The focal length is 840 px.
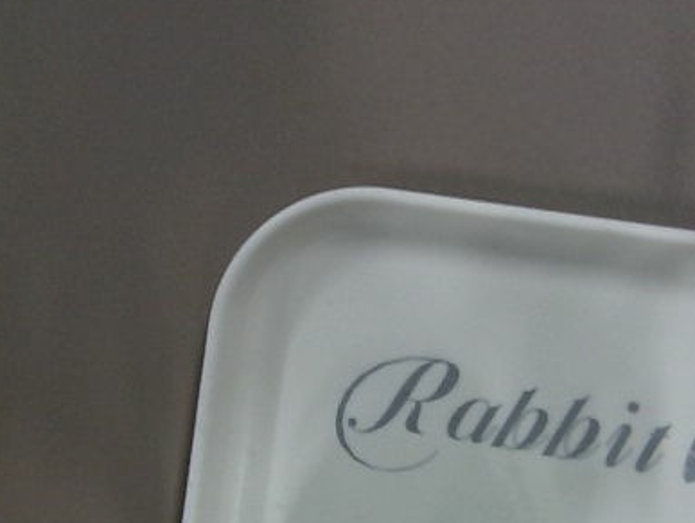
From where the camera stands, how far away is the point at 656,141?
186 millimetres

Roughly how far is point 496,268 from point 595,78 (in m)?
0.048

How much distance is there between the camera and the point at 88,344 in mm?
205

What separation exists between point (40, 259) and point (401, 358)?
0.301 ft

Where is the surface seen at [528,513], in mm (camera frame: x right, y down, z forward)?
(41, 57, 187)

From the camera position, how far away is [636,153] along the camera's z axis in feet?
0.614

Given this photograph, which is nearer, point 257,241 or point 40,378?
point 257,241

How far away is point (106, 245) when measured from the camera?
20.5 centimetres

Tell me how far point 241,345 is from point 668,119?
4.30 inches

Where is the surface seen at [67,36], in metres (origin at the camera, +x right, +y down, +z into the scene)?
(-0.067, -0.054, 0.207)

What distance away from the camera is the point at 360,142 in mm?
196

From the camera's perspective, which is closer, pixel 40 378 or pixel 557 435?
pixel 557 435

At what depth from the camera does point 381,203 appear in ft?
0.610

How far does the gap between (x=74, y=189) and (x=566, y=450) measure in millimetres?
132

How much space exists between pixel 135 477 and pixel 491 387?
0.292 ft

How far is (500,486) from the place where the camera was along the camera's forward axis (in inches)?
7.40

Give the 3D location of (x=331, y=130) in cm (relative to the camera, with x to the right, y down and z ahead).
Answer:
(-0.4, -3.0, 19.7)

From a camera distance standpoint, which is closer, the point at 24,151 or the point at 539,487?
the point at 539,487

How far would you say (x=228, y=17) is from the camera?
20.1 centimetres

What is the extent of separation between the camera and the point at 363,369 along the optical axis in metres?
0.193

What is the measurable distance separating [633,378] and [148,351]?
0.114 m
